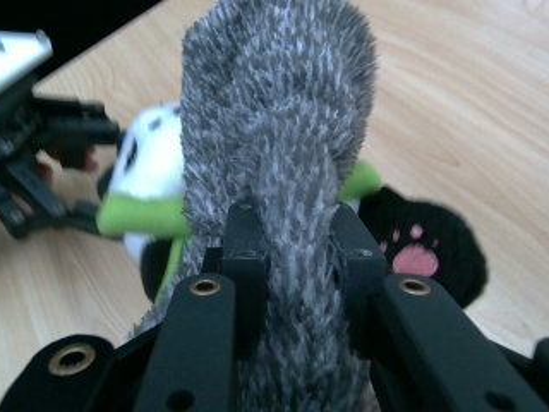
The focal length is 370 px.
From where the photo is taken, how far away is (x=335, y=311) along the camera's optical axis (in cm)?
7.5

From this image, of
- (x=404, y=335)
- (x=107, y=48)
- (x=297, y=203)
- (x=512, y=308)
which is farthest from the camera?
(x=107, y=48)

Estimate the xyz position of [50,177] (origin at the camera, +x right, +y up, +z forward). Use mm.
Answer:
(-171, 22, 276)

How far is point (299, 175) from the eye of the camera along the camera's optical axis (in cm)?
8.6

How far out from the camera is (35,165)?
0.233m

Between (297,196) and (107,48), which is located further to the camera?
(107,48)

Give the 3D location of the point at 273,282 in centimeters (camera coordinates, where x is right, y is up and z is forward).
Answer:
(0.0, -1.6, 7.8)

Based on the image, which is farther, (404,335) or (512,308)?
(512,308)

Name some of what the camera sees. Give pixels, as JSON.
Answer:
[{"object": "grey fuzzy cloth", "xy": [280, 110]}]

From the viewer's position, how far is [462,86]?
311 millimetres

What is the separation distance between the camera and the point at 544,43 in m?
0.315

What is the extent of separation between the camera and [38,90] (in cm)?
43.1

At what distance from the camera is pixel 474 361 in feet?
0.178

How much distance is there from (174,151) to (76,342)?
0.145 m

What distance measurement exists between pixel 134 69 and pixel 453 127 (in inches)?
13.03

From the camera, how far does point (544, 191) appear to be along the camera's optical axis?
257 millimetres

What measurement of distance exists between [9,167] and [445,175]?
0.291m

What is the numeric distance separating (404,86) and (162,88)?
0.238m
